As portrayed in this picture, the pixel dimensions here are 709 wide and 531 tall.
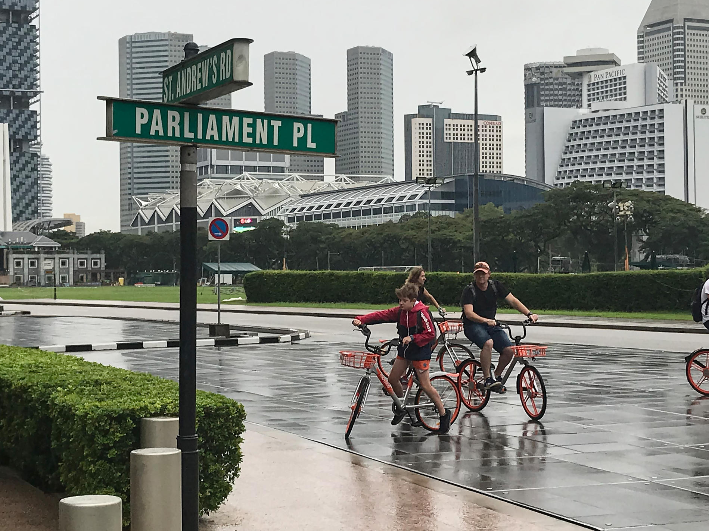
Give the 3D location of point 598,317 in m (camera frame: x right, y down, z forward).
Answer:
(7.61, 1.62, 33.53)

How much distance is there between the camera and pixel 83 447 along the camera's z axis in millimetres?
6058

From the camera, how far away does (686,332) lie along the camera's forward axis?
27087 millimetres

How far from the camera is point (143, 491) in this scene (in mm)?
5022

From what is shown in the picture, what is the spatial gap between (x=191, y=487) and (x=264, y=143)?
6.10 ft

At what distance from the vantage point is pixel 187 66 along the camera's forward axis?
5.53m

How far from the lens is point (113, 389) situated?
670cm

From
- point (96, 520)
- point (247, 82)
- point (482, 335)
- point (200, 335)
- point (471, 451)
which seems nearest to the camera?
point (96, 520)

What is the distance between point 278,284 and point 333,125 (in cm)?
4262

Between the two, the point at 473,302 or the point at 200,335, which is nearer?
the point at 473,302

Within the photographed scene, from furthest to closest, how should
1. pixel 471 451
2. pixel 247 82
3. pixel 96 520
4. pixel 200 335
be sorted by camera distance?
pixel 200 335 → pixel 471 451 → pixel 247 82 → pixel 96 520

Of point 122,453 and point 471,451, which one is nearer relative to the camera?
point 122,453

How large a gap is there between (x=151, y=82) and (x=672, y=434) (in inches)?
2060

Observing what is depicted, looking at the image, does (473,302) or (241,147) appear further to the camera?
(473,302)

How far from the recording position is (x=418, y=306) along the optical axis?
992cm

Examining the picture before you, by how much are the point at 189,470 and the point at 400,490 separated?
2.24 metres

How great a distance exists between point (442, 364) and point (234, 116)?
699 cm

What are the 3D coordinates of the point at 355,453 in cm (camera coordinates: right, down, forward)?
(1, 160, 913)

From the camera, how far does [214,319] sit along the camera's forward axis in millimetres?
33866

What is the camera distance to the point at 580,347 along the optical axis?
72.5ft

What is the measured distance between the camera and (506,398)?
42.8 ft

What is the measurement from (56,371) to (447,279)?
34461mm

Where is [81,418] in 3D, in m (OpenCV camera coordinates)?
(-1.55, 0.86, 6.03)
